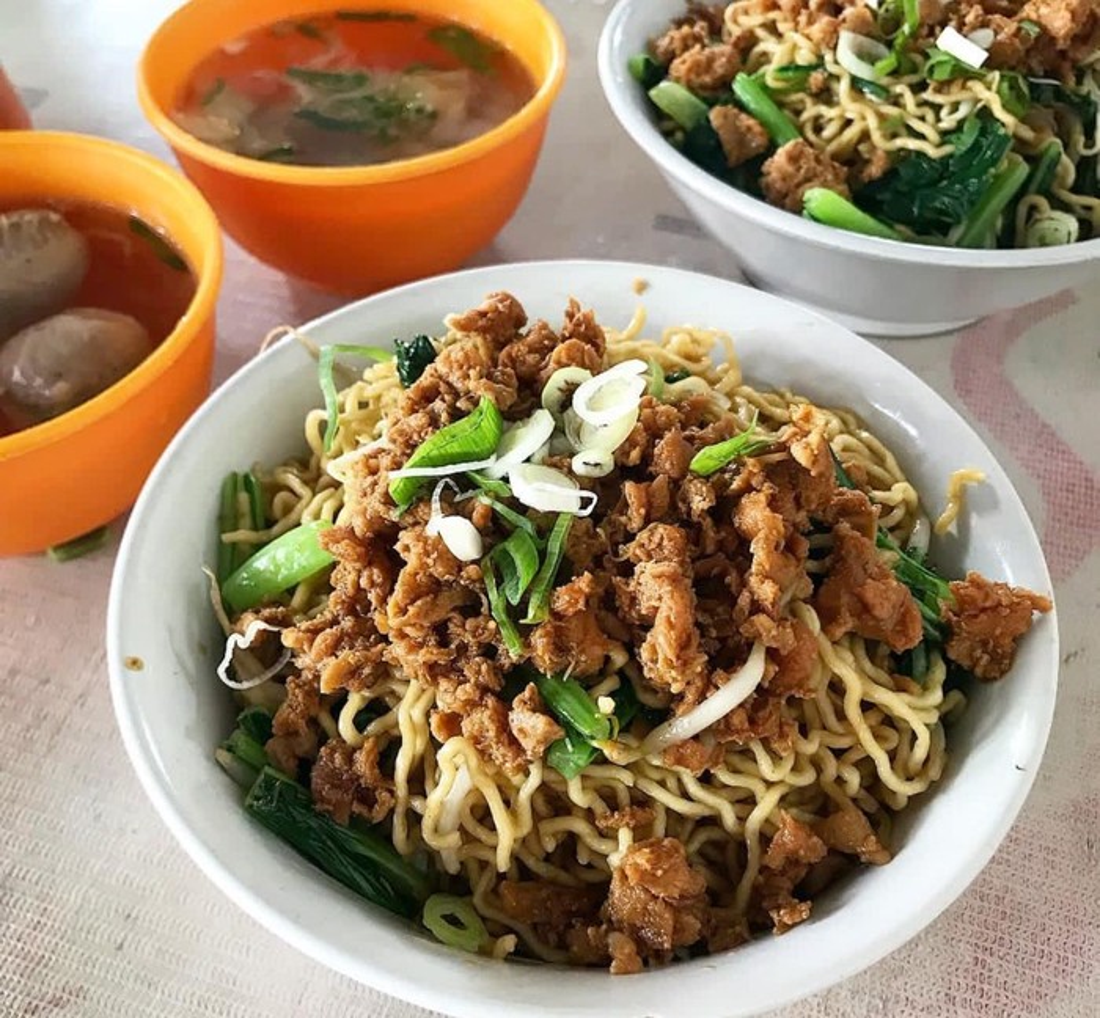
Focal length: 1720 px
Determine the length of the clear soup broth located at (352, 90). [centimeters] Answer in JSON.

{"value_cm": 9.9}

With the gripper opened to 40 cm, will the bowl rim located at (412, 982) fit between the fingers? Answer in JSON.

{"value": true}

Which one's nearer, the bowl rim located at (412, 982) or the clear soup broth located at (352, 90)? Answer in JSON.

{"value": "bowl rim"}

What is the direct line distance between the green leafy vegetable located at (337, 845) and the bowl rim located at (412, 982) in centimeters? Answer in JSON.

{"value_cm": 4.1}

